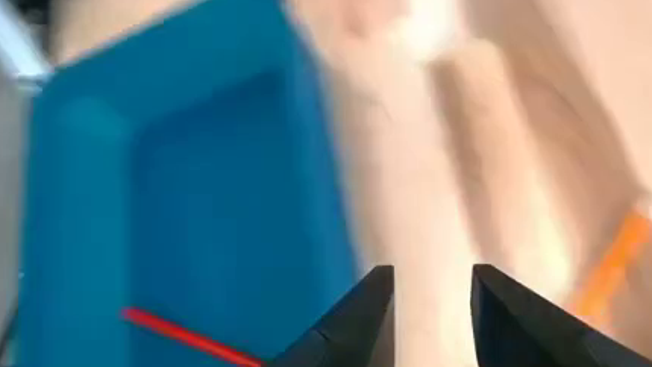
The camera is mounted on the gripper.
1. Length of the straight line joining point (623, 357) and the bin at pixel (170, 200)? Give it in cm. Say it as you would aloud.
Thirty-three centimetres.
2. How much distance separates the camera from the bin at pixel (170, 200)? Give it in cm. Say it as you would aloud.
Thirty-six centimetres.
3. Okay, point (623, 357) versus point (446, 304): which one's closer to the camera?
Point (623, 357).
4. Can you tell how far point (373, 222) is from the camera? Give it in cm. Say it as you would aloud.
Twenty-eight centimetres.
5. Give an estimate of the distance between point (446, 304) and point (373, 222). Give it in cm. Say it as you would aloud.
Six centimetres.
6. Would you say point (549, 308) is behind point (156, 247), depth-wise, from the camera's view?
No.
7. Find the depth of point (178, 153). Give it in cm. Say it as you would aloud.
Thirty-seven centimetres.
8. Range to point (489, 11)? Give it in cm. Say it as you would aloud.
Twenty-nine centimetres.
